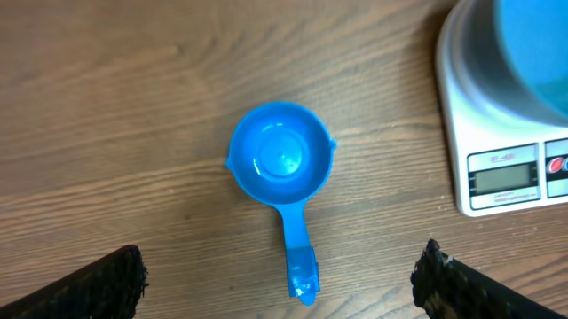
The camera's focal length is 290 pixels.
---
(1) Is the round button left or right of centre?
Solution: right
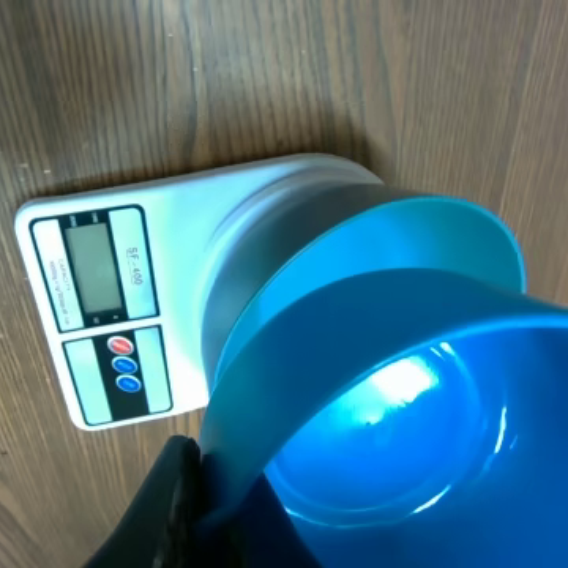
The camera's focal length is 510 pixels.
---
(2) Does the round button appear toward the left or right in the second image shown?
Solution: left
